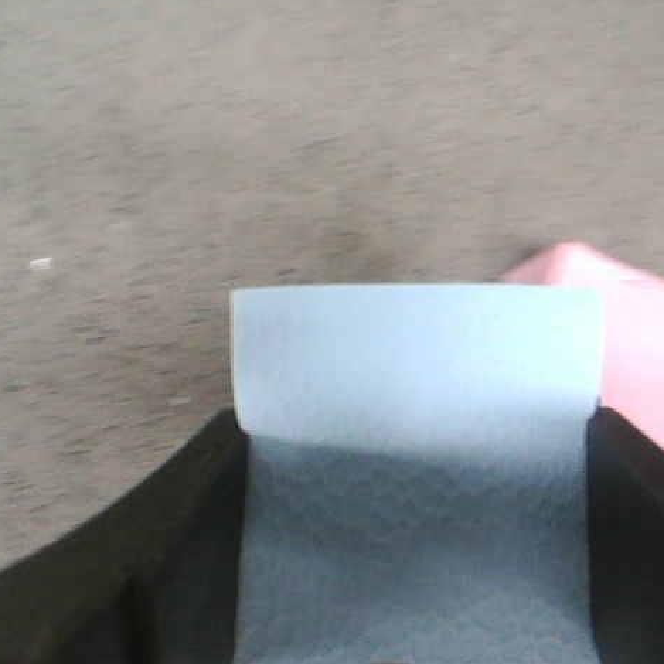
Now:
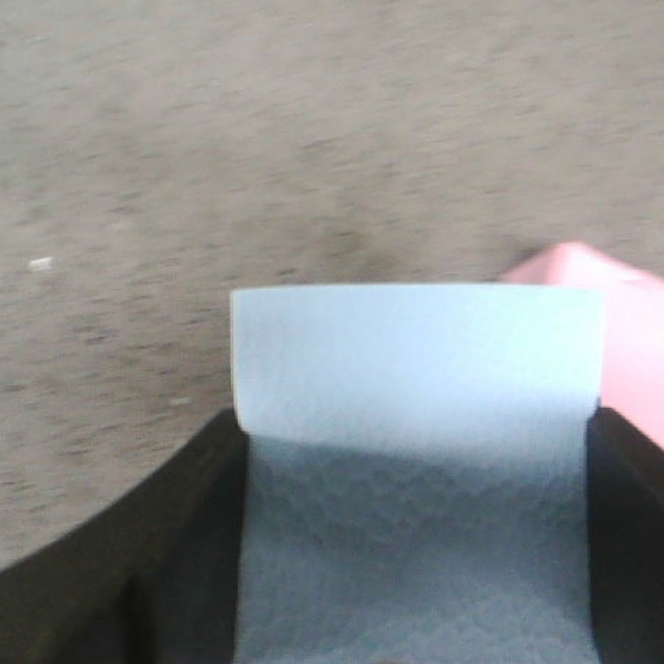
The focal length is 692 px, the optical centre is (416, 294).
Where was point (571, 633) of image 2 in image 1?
moved
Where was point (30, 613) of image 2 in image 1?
on the gripper
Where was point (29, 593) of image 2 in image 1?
on the gripper
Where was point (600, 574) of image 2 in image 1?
on the gripper
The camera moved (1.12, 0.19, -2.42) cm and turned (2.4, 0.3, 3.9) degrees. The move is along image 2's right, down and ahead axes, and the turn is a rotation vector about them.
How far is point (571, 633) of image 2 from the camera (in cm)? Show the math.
Match in image 1: it moved, so can't triangulate
Depth by eye ≈ 10.1 cm
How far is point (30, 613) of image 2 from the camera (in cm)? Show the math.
Match in image 1: it moves with the camera, so can't triangulate
Depth by eye ≈ 6.1 cm
